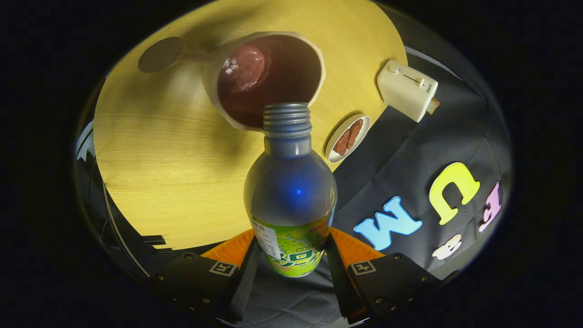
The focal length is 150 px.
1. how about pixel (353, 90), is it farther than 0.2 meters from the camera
Yes.
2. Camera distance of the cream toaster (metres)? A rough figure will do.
0.25 meters.
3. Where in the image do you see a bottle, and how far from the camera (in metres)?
(290, 200), 0.08 meters
